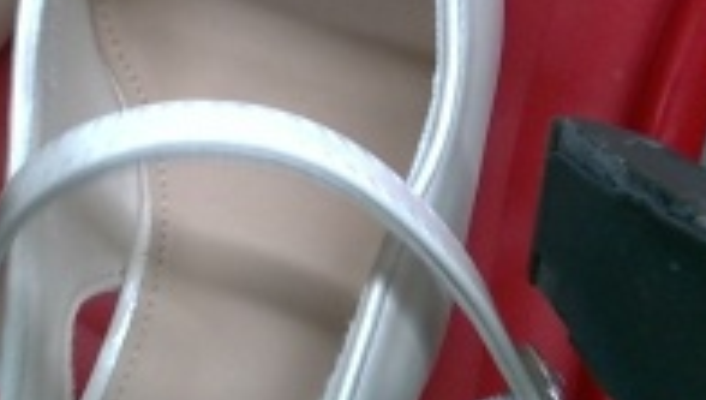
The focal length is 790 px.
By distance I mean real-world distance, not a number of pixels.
Operator: what is distance between the spot at (264, 27) and the spot at (232, 264)
Robot: 4.6 cm
Operator: what is distance between the spot at (210, 257) and the spot at (416, 12)
Robot: 6.0 cm
Operator: what is distance between the spot at (297, 203) and the spot at (246, 84)
Robot: 2.4 cm
Operator: In this picture, how far from the camera is the spot at (264, 27)?
Robot: 14.2 cm
Operator: Please tell me the depth of the spot at (297, 203) as seen from the camera.
Robot: 14.9 cm
